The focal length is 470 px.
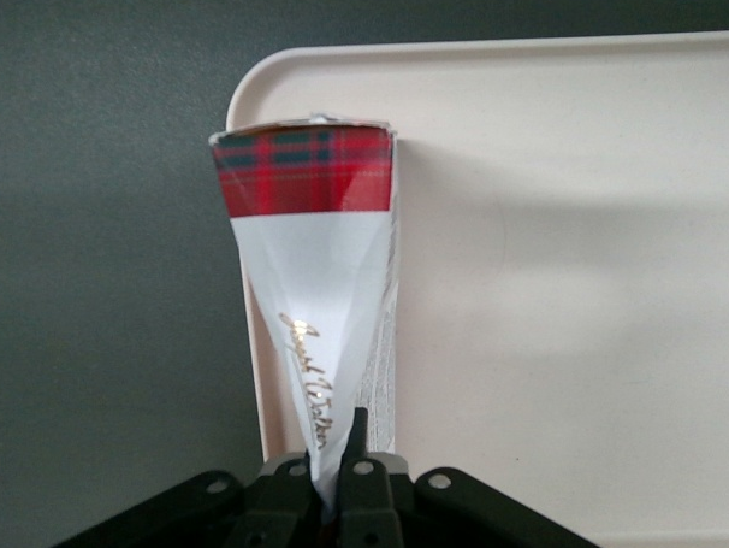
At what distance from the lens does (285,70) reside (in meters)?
0.204

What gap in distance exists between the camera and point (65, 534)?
0.871 ft

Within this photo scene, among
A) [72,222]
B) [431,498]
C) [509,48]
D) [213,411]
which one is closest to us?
[431,498]

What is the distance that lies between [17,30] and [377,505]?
0.790 ft

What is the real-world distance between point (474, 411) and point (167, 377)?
0.160 m

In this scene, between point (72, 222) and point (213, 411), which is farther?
point (213, 411)

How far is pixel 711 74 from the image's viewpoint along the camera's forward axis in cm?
20.1

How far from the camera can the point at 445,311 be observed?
0.750ft

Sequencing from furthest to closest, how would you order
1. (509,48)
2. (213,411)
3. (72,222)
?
(213,411) > (72,222) > (509,48)

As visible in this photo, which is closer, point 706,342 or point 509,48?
point 509,48

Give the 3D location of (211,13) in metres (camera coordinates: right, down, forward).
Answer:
(-0.066, -0.111, 0.201)

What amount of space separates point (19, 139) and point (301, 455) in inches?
7.86

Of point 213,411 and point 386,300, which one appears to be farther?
point 213,411

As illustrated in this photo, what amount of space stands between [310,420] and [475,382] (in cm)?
13.8

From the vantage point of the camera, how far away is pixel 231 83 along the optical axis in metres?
0.208

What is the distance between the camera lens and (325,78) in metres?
0.205

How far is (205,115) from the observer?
8.30 inches

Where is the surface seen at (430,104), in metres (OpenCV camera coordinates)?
(0.029, -0.075, 0.207)

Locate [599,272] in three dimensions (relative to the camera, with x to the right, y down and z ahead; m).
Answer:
(0.114, -0.001, 0.223)

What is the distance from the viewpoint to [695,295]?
22.4 cm

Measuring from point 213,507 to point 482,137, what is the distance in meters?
0.179

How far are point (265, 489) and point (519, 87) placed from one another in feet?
0.615

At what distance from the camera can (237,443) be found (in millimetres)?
250
